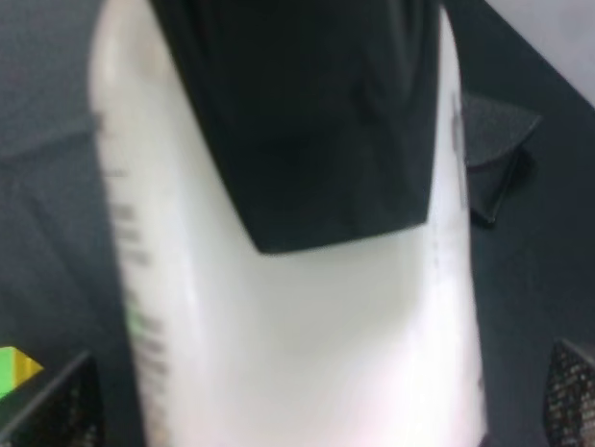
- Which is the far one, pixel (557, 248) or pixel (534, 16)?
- pixel (534, 16)
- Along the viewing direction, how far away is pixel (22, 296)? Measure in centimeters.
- 29.3cm
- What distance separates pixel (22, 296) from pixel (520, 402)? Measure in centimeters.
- 26.4cm
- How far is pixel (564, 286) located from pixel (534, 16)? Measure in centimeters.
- 21.5cm
